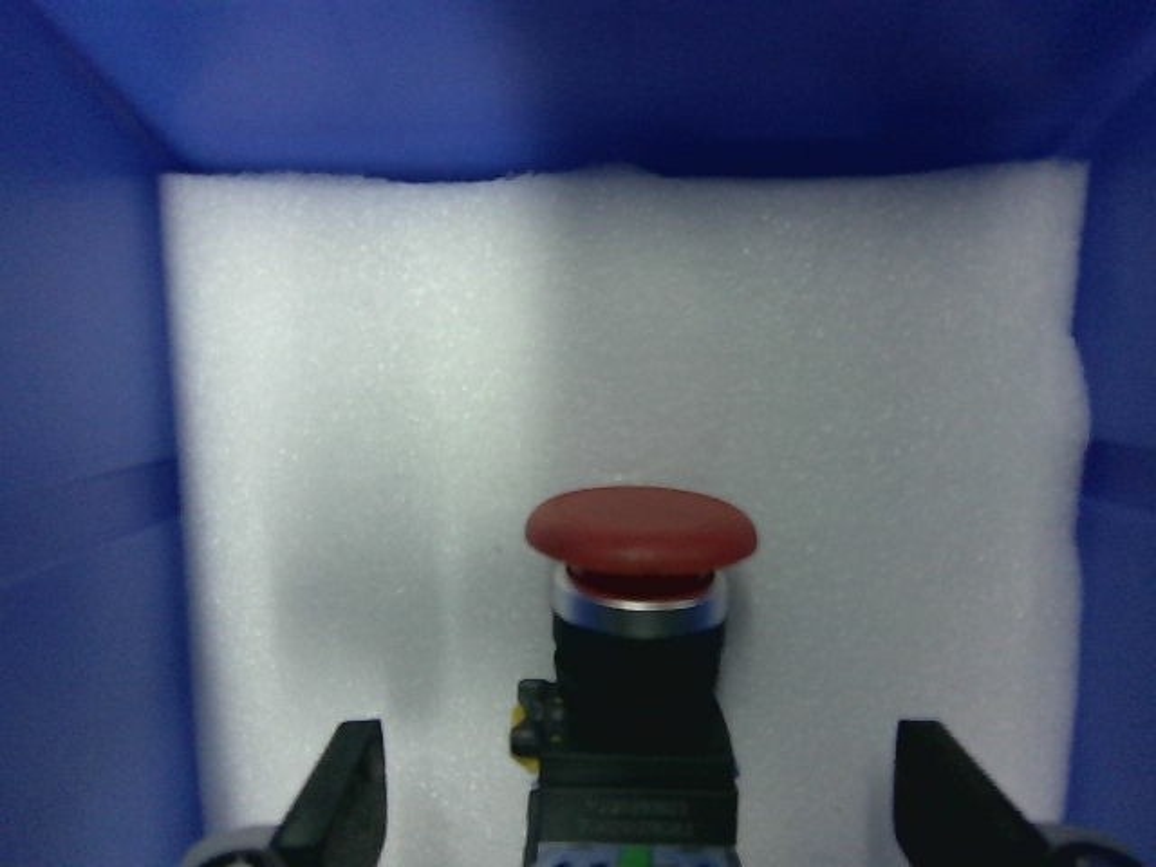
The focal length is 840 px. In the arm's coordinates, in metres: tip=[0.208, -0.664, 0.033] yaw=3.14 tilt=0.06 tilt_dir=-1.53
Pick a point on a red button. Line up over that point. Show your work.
Red button: pixel (627, 537)
Where the gripper would land: (647, 737)
Error right in the picture ≈ -0.005 m
Error up in the picture ≈ 0.043 m
Picture right, in the arm's axes = (cos(yaw), sin(yaw)) = (cos(3.14), sin(3.14)) = (-1.000, 0.002)
Picture up, in the arm's axes = (-sin(yaw), cos(yaw)) = (-0.002, -1.000)
Move = error right × picture right + error up × picture up = -0.005 × (-1.000, 0.002) + 0.043 × (-0.002, -1.000) = (0.005, -0.043) m
Goal = tip + move = (0.208, -0.664) + (0.005, -0.043) = (0.213, -0.707) m
Length of the move = √(0.005² + (-0.043)²) = 0.043 m
Already lined up (within 0.02 m)? 0.043 ≥ 0.02, so no
